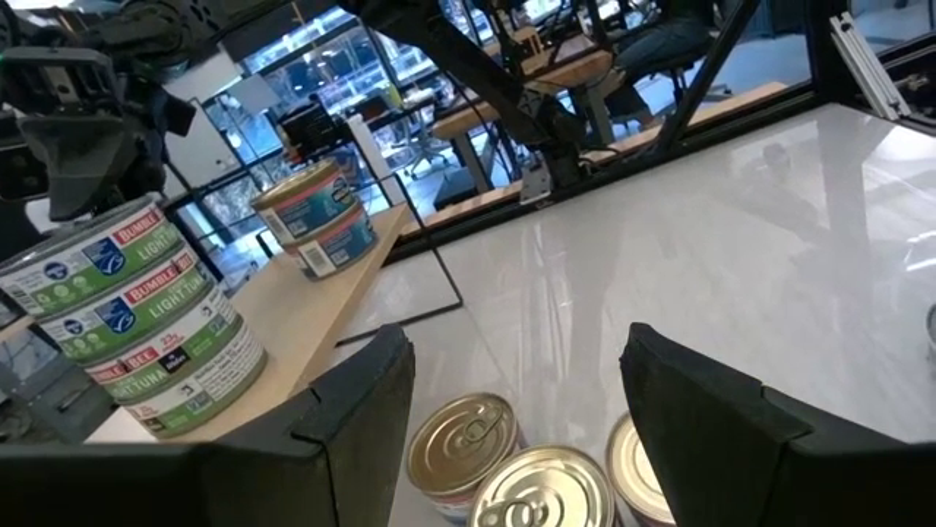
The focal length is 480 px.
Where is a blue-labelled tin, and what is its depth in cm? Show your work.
Pixel: (300, 205)
Edge pixels: (268, 224), (345, 178)
Span in pixels = √((345 − 268)² + (224 − 178)²) = 90 px
True span ≈ 7.6 cm
Depth = focal length × true span / span in pixels = 480 × 7.6 / 90 = 40.5 cm
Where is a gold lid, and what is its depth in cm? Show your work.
Pixel: (547, 489)
Edge pixels: (483, 486), (609, 486)
Span in pixels = 609 − 483 = 126 px
True span ≈ 7.6 cm
Depth = focal length × true span / span in pixels = 480 × 7.6 / 126 = 29.0 cm
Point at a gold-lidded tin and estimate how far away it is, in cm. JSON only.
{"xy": [632, 475], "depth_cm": 25.7}
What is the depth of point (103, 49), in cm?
38.5
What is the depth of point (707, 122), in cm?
70.2
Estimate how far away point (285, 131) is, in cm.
379.2
